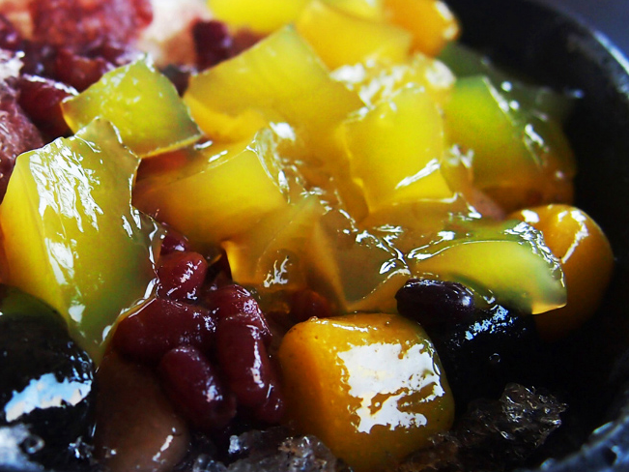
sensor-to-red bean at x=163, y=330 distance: 11 centimetres.
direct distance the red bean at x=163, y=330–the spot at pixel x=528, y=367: 5 centimetres.
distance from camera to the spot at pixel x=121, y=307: 11 centimetres.
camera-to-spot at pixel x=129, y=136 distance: 13 centimetres.
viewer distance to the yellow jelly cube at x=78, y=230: 11 centimetres.
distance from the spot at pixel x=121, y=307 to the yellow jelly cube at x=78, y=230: 1 centimetre.
